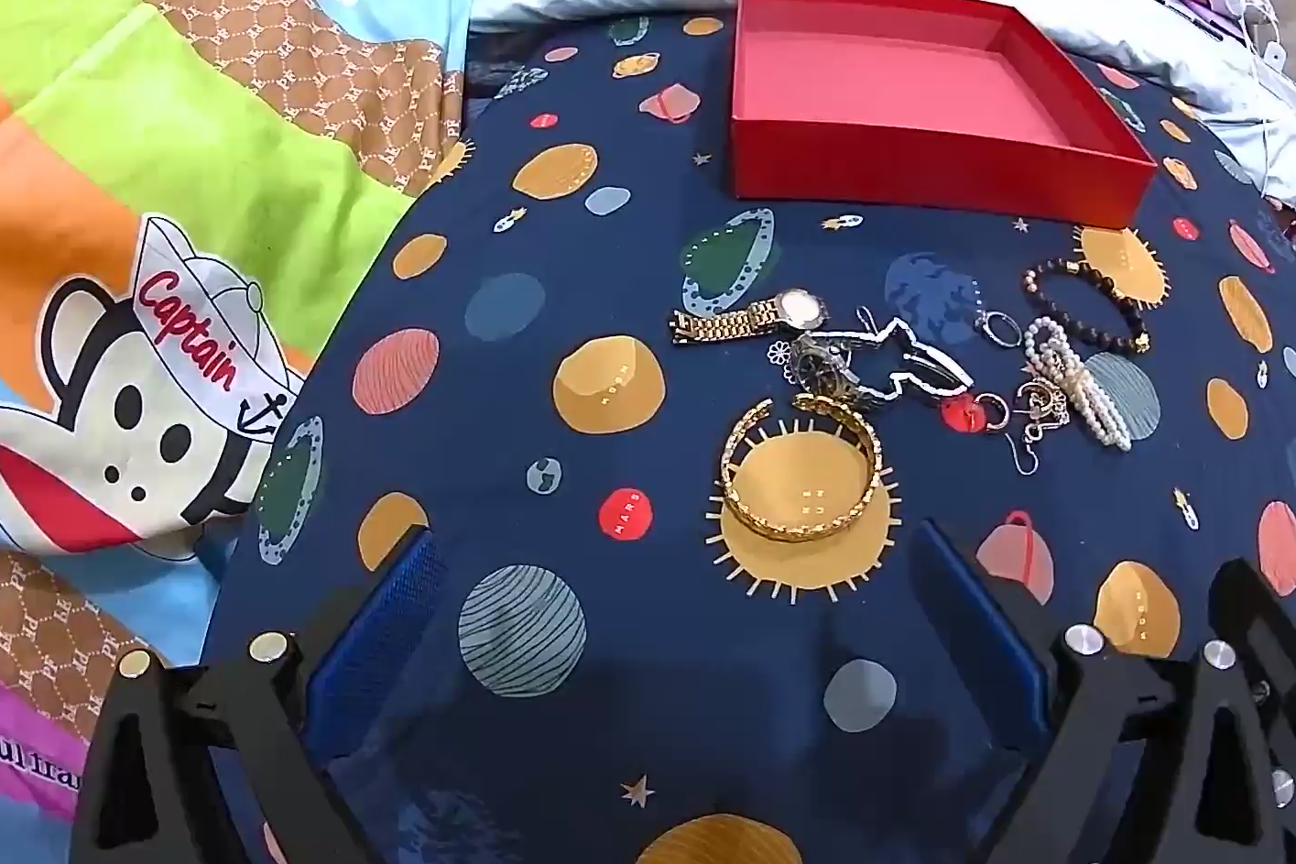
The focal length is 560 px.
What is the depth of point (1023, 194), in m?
0.247
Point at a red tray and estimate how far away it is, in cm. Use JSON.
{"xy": [862, 92], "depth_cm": 34.2}
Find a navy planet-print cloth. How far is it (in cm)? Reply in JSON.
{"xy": [653, 728], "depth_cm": 15.1}
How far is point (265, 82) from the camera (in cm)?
29.9
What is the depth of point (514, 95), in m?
0.394
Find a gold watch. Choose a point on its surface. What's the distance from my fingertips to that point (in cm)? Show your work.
Where the fingertips would meet: pixel (671, 505), depth ≈ 13.1 cm
Gold watch: pixel (800, 311), depth ≈ 23.2 cm
Forward = object depth - fingertip depth = 23.2 - 13.1 = 10.1 cm
Right of the fingertips ≈ 5.4 cm
Down from the fingertips ≈ -5.5 cm
Total distance = sqrt(forward^2 + right^2 + down^2) = sqrt(10.1^2 + 5.4^2 + (-5.5)^2) = 12.7 cm
